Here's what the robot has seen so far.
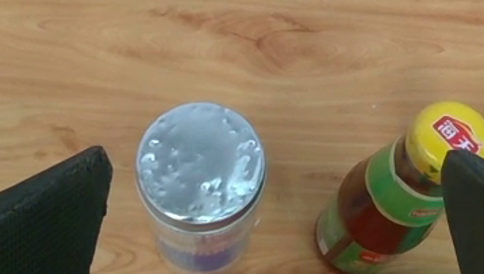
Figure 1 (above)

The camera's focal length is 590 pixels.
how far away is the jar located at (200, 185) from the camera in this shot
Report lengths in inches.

10.0 inches.

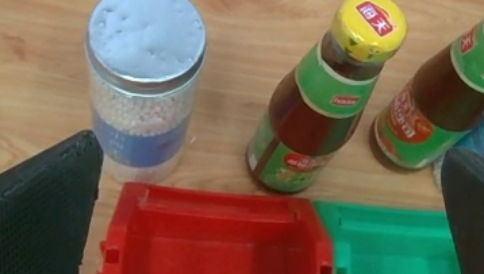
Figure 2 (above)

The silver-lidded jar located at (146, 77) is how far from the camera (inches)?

10.7 inches.

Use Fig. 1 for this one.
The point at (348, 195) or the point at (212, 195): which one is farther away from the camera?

The point at (348, 195).

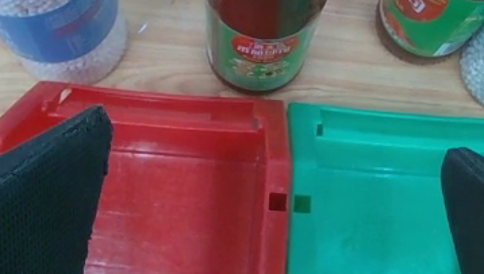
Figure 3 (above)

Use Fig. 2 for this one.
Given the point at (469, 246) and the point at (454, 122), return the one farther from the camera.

The point at (454, 122).

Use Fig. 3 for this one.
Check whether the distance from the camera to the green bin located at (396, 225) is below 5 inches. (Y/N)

N.

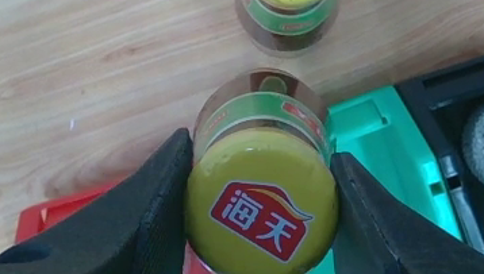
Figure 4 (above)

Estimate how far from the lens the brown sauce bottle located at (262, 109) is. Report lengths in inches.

5.6 inches.

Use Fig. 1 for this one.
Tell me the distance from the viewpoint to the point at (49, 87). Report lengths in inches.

16.9 inches.

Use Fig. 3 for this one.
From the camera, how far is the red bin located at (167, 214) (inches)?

11.9 inches.

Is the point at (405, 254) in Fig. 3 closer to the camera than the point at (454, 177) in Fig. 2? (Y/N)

N.

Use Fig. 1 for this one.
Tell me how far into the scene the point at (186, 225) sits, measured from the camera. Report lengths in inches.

10.0 inches.

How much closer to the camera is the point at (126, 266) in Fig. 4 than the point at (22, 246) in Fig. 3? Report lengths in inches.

0.8 inches.

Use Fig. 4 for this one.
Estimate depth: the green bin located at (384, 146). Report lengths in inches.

13.2 inches.

